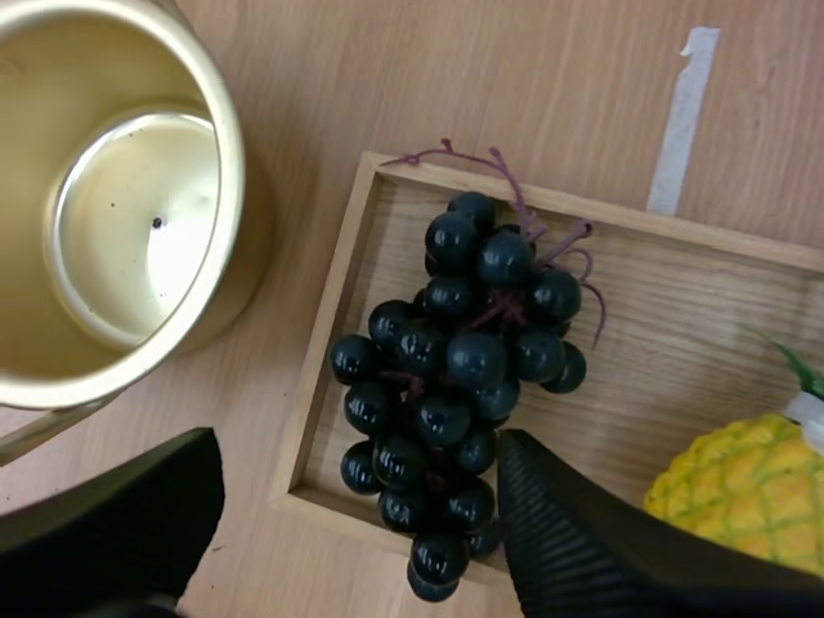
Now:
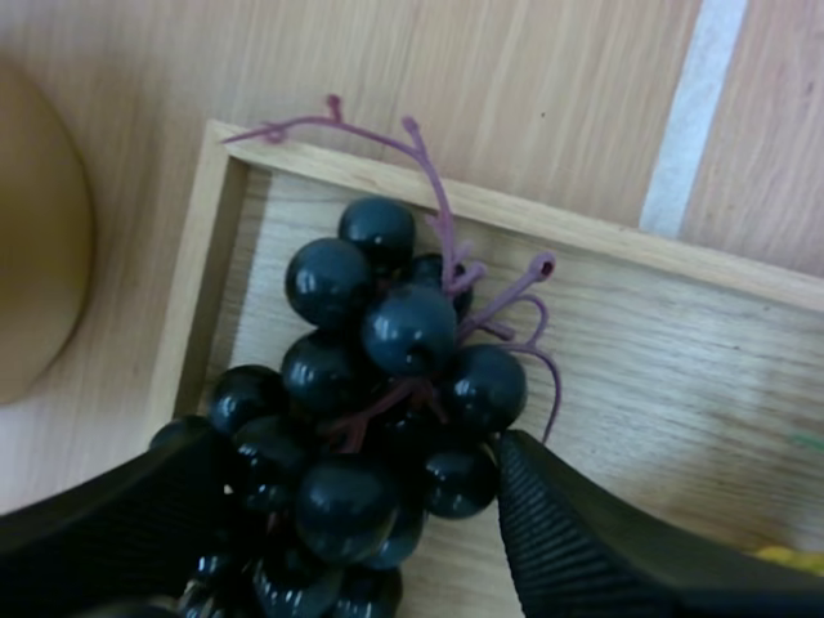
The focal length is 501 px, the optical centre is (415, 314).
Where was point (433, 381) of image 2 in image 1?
[509, 294]
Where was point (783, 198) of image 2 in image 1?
[745, 196]
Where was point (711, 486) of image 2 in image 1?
[707, 395]
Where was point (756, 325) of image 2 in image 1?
[730, 278]
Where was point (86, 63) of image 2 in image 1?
[276, 124]
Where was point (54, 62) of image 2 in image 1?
[256, 124]
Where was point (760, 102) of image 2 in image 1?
[723, 134]
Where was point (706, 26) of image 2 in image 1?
[682, 88]
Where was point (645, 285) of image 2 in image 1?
[649, 252]
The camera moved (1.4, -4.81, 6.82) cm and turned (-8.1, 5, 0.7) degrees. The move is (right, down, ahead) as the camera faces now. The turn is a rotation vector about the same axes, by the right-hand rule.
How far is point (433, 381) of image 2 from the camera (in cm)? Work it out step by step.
Match in image 1: (509, 294)
Lens distortion: small
Without the rotation = (509, 294) rotated by (8.1, -5, -0.7) degrees = (465, 222)
Disparity in y = 222 - 381 = -159 px
Pixels from centre = 222 - 314 = -92 px
Depth = (focal length * move down - pixels from centre * move ahead) / disparity = (501 * (-4.81) - (-92) * 6.82) / (-159) = (-2409.81 - (-627.44)) / (-159) = -1782.37 / (-159) = 11.2 cm
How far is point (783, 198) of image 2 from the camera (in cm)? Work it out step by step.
Match in image 1: (745, 196)
Lens distortion: small
Without the rotation = (745, 196) rotated by (8.1, -5, -0.7) degrees = (696, 123)
Disparity in x = 696 - 783 = -87 px
Pixels from centre = 696 - 415 = 281 px
Depth = (focal length * move right - pixels from centre * move ahead) / disparity = (501 * 1.4 - 281 * 6.82) / (-87) = (701.4 - 1916.42) / (-87) = -1215.02 / (-87) = 14.0 cm
